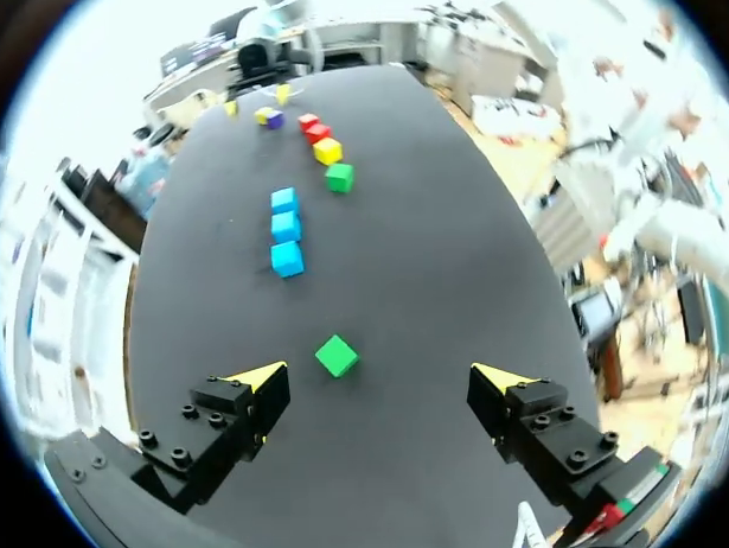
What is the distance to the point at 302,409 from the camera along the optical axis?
0.24 meters

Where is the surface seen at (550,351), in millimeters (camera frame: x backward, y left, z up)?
(-237, -231, -97)

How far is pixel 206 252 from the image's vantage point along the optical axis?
1.082 feet

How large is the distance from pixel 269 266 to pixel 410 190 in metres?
0.23

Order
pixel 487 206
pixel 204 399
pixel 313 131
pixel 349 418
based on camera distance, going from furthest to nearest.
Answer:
pixel 313 131 → pixel 487 206 → pixel 349 418 → pixel 204 399

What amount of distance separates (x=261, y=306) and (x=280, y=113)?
0.41 m

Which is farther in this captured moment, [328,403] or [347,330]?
[347,330]

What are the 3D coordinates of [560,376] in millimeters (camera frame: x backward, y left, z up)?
(-222, -243, -129)

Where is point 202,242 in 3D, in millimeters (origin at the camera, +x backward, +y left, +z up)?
(-338, 262, 51)

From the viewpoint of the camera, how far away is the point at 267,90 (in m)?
0.57

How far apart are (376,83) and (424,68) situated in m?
1.99

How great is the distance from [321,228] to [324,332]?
14.0 centimetres

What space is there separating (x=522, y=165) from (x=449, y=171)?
156.0 cm

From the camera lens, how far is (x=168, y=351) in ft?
0.88

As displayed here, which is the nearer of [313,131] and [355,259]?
[355,259]

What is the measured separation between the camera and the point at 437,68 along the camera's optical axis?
1.75m

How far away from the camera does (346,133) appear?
16.60 inches

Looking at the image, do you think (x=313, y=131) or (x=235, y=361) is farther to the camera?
(x=313, y=131)

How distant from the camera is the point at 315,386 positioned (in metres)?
0.25

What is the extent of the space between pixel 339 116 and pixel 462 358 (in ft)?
1.64

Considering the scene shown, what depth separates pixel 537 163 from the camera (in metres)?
1.43

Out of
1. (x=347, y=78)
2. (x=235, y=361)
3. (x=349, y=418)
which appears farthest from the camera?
(x=347, y=78)

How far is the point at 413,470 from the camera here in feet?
0.66
